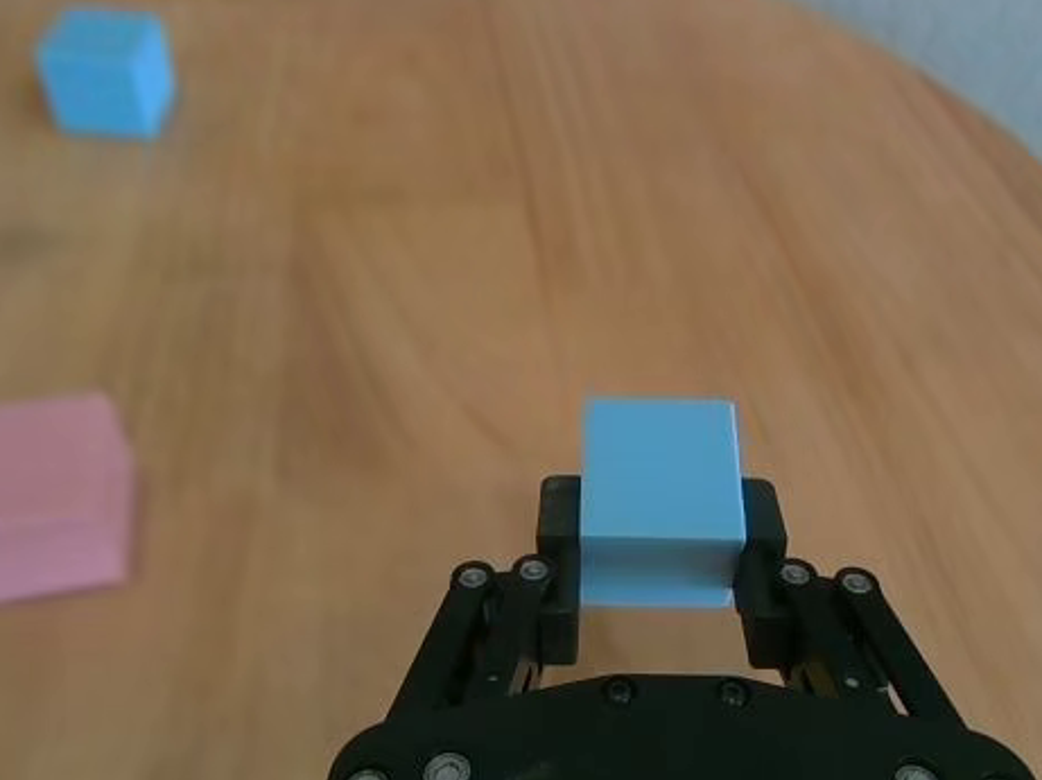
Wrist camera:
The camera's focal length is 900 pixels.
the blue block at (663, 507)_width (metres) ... 0.027
